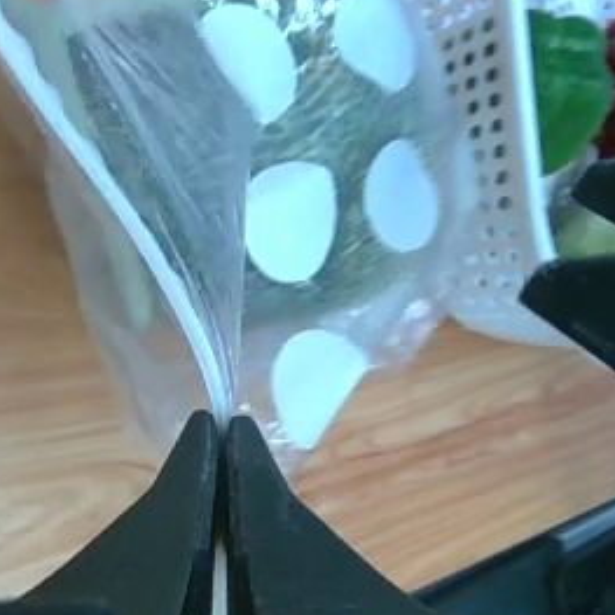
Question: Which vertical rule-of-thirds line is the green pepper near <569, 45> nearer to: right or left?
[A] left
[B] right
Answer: [B]

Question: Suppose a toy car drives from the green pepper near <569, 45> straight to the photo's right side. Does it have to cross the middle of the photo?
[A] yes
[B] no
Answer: [B]

